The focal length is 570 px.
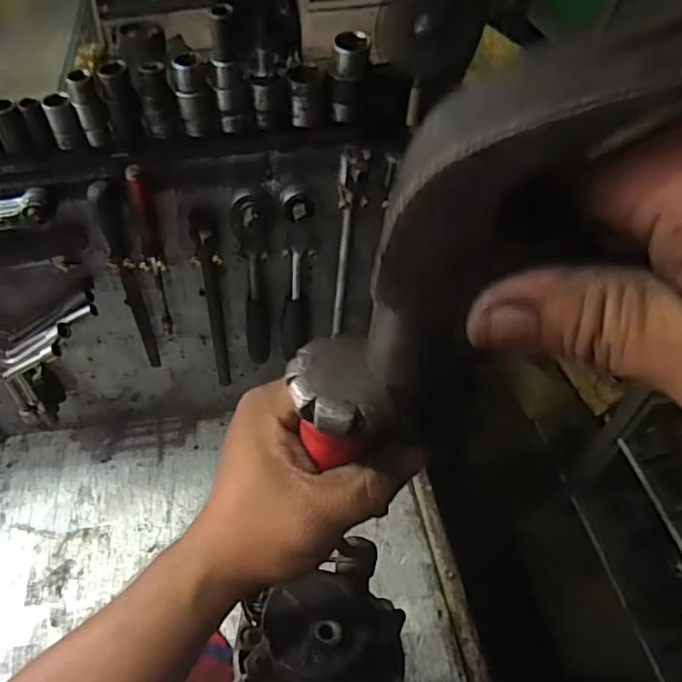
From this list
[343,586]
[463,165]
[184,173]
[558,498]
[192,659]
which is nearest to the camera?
[463,165]

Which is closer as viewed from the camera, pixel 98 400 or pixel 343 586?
pixel 343 586

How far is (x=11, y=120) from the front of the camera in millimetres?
491

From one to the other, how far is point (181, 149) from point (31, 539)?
0.523 meters

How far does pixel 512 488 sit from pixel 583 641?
0.428 meters

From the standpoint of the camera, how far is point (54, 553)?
26.18 inches

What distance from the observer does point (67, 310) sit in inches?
23.20

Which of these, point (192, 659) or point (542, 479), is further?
point (542, 479)

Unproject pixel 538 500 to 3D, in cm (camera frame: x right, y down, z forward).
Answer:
(54.9, 46.2, 165.7)

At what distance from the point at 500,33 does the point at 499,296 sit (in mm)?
1874

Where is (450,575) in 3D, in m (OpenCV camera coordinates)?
(0.131, 0.287, 0.685)

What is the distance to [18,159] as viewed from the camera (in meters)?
0.512

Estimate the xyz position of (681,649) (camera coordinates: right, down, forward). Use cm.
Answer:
(78.1, 72.2, 135.5)

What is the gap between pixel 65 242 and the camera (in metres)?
0.578

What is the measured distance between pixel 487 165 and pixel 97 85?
0.457 metres

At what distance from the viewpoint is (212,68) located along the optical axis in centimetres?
49.8

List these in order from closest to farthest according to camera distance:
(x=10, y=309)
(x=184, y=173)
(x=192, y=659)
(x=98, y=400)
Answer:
(x=192, y=659) < (x=184, y=173) < (x=10, y=309) < (x=98, y=400)

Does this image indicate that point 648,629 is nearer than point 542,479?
Yes

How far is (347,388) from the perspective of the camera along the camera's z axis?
23.2 centimetres

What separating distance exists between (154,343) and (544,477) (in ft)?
4.307

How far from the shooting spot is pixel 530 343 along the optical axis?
0.528 feet

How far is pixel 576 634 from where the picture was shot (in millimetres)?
1498

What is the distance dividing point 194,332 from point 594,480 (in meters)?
1.264
